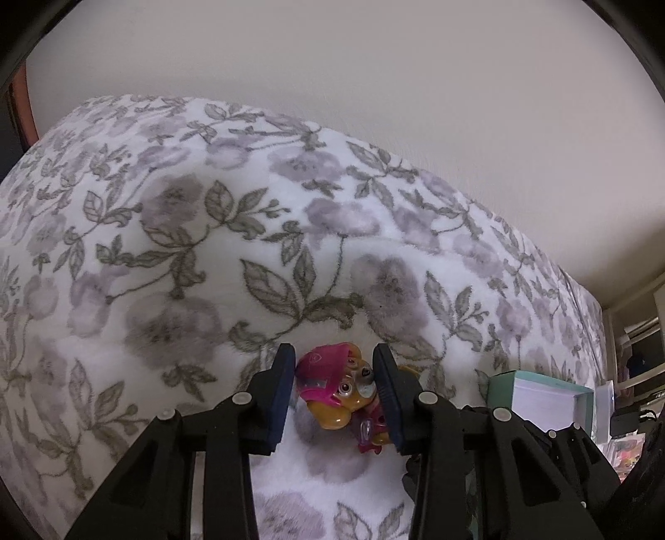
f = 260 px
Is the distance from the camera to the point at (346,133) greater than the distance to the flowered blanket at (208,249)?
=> Yes.
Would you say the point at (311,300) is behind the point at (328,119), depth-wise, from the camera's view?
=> No.
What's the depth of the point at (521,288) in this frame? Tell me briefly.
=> The point at (521,288) sits about 25.2 cm away.
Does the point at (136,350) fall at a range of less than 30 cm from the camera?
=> Yes.
